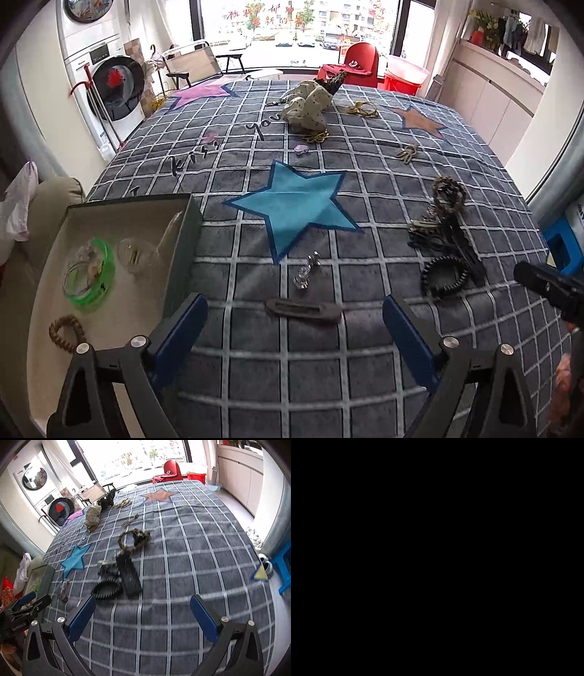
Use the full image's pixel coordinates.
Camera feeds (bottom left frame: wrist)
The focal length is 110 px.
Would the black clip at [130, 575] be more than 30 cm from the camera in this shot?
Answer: Nope
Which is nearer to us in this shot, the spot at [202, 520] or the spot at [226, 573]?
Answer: The spot at [226, 573]
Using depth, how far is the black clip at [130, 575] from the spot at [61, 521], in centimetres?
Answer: Around 187.6 cm
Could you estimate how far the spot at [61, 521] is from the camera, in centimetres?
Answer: Around 135.7 cm
